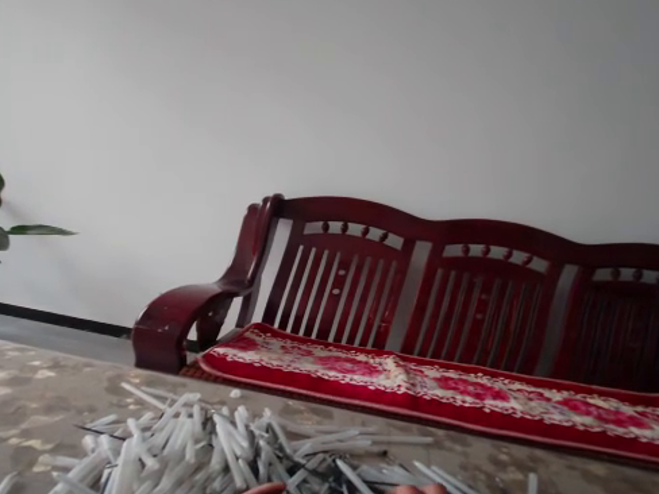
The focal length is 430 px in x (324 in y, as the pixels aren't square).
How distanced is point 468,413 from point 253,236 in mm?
982

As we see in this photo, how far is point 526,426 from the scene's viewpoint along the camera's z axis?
3.021ft

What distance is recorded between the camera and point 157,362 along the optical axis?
94.3cm

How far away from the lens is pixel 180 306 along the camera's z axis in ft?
3.353

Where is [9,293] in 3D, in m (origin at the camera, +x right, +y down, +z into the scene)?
(-1.267, 0.254, 1.643)

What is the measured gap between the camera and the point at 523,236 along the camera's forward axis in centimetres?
148.8

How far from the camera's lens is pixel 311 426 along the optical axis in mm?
586

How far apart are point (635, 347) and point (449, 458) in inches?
48.01

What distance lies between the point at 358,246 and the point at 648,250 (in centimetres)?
99.1

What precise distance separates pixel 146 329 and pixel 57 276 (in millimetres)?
982

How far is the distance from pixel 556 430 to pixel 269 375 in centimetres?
68.5

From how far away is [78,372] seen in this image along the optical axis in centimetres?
66.0

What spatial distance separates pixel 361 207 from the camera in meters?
1.530

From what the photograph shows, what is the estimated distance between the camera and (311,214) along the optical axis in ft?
4.995

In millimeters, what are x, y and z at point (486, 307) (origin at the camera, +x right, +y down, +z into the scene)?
(540, 284, 1451)

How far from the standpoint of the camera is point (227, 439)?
46.7 cm

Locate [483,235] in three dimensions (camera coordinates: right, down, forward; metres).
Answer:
(0.538, -0.042, 1.510)
